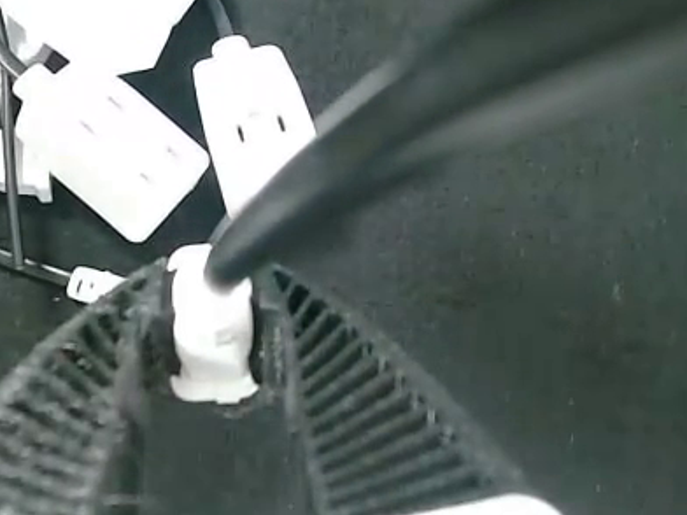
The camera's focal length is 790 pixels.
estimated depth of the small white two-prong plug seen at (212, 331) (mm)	119
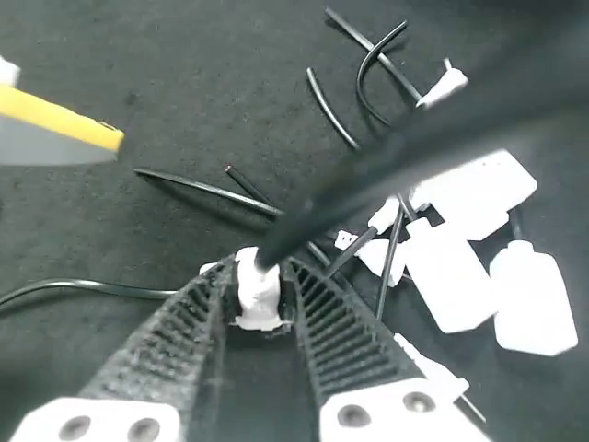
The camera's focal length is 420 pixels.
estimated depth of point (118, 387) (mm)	82
